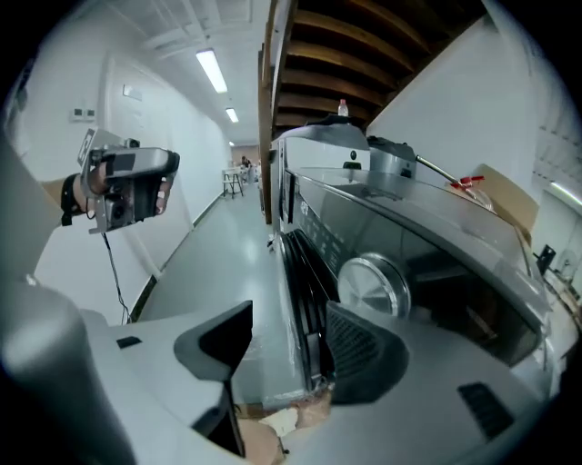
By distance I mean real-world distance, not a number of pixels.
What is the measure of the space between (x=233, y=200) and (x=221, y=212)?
791 mm

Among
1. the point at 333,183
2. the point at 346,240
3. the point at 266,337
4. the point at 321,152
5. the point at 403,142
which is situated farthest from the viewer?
the point at 403,142

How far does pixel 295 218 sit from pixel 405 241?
24.6cm

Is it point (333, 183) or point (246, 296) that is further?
point (246, 296)

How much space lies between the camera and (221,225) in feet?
6.409

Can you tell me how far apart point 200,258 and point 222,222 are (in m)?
0.867

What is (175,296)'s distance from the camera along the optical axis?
867mm

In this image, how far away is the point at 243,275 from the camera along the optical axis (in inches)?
44.31

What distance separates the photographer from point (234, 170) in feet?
10.885

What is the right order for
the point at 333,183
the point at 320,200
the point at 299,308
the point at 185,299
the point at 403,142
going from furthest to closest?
the point at 403,142 > the point at 185,299 > the point at 299,308 > the point at 320,200 > the point at 333,183

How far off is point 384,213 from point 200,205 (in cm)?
267.2

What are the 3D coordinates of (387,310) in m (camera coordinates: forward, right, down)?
(0.075, 0.065, 0.051)

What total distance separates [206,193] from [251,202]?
3.067 feet

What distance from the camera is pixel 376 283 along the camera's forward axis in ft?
0.278

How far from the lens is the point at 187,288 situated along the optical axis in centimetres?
95.5

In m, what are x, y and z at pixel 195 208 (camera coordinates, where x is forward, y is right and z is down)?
(1.961, -1.553, -0.424)

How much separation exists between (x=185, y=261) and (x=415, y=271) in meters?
1.705

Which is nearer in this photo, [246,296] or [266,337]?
[266,337]

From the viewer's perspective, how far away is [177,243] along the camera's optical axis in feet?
4.697

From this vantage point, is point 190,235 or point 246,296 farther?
point 190,235

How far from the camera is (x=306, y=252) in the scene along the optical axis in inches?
9.85

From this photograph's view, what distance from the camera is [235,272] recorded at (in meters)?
1.148

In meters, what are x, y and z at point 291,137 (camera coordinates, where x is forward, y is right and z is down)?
(0.659, 0.000, -0.529)
